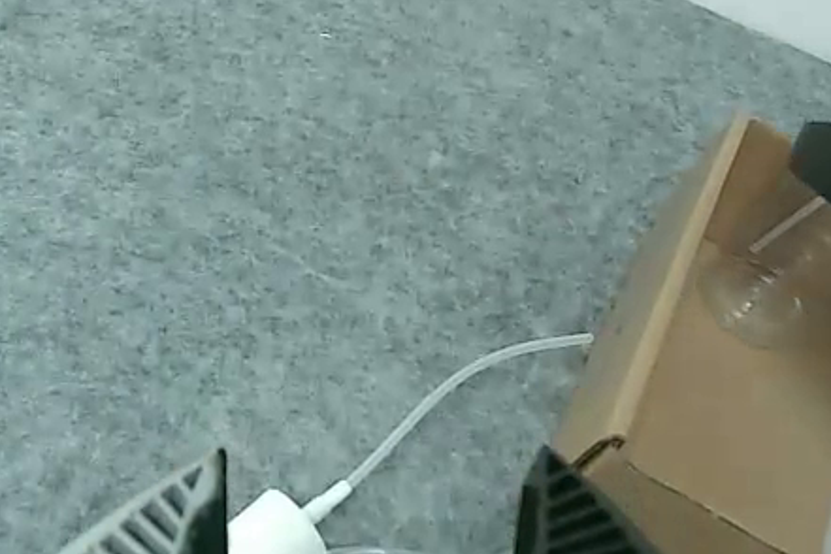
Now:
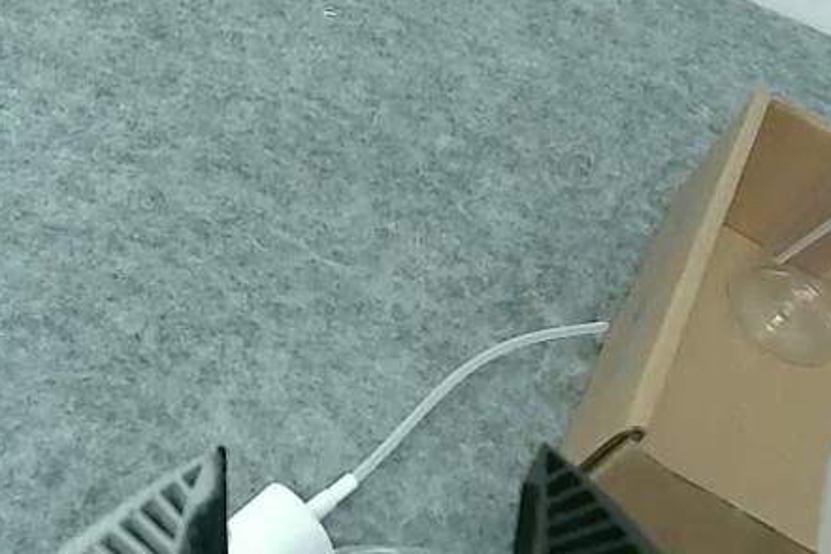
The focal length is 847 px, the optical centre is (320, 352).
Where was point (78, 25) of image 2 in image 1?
[82, 48]
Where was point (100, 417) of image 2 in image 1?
[104, 426]
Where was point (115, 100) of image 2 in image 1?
[119, 121]
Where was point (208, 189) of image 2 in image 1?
[207, 206]
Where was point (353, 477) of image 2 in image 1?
[347, 483]
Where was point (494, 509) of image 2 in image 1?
[483, 515]
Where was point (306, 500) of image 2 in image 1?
[301, 505]
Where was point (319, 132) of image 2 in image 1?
[315, 151]
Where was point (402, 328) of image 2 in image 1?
[394, 341]
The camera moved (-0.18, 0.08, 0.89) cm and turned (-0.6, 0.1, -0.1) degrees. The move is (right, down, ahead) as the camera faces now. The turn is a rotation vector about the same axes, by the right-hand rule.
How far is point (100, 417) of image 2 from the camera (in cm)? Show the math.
In image 1: (104, 426)
Lens distortion: small
Corrected for the turn = (104, 426) rotated by (0.6, -0.1, 0.1) degrees = (102, 417)
Parallax in x = 102 - 100 = 2 px, too small to triangulate
Depth by eye ≈ 21.1 cm
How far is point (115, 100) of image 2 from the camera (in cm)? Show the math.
In image 1: (119, 121)
Lens distortion: small
Corrected for the turn = (119, 121) rotated by (0.6, -0.1, 0.1) degrees = (117, 111)
Parallax in y = 111 - 100 = 11 px
Pixels from centre = 111 - 352 = -241 px
Depth = (focal length × move down - pixels from centre × move ahead) / parallax = (847 × 0.08 - (-241) × 0.89) / 11 = (67.76 - (-214.49)) / 11 = 282.25 / 11 = 25.7 cm
